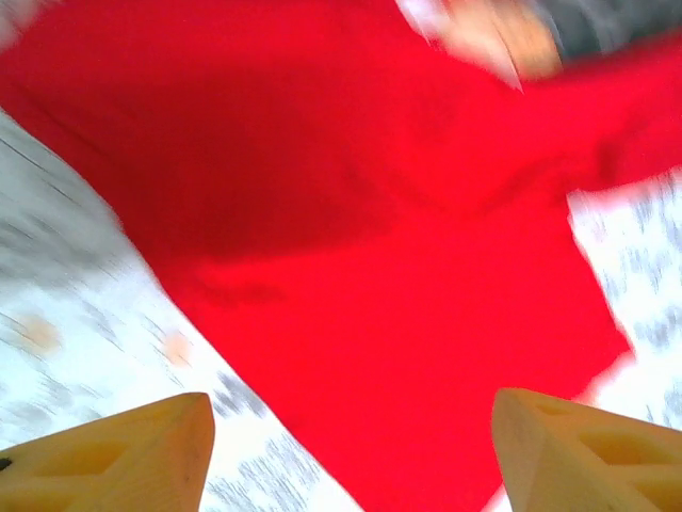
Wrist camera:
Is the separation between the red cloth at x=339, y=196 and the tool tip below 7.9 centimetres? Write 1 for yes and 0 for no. 0
